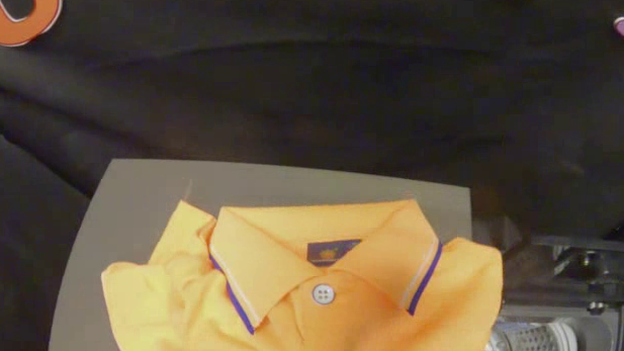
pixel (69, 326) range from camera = 24.6 centimeters
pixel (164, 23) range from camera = 40.4 centimeters
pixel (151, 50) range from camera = 44.7 centimeters
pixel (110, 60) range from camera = 45.1 centimeters
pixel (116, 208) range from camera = 34.7 centimeters
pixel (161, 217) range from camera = 32.9 centimeters
